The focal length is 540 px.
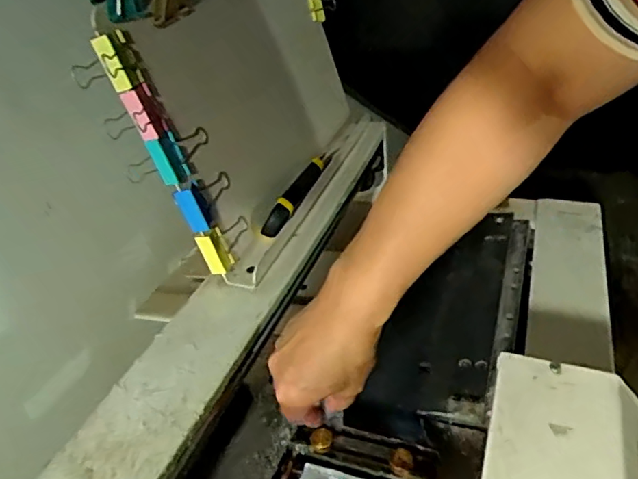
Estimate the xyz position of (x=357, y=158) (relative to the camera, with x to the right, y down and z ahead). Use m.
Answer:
(0.049, -0.102, 0.686)

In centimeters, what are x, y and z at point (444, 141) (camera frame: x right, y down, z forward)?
(7.5, -5.9, 32.7)

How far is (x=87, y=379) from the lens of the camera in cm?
85.8

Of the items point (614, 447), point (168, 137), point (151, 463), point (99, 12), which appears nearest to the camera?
point (614, 447)

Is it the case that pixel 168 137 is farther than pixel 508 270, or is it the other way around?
pixel 508 270

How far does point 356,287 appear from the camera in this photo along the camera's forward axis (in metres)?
0.36

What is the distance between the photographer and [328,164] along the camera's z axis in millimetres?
640

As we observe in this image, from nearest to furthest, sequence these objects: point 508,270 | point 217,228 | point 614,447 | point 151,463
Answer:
point 614,447
point 151,463
point 217,228
point 508,270

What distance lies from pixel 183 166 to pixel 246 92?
0.20m

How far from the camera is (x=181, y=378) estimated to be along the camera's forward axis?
0.42m

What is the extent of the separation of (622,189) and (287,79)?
1.58 m

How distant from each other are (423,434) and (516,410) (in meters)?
0.14

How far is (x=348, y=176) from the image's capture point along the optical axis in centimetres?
65.7

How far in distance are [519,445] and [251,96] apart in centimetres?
47.3

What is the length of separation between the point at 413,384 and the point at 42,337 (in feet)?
1.89

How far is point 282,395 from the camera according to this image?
385 millimetres

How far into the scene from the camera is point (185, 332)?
0.46 meters

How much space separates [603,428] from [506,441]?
2.42 inches

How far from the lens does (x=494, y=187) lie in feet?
1.10

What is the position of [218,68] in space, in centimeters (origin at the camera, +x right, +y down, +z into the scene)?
(-10.5, -17.9, 56.9)

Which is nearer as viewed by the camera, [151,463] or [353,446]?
[151,463]

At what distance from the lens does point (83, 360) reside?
0.84 metres
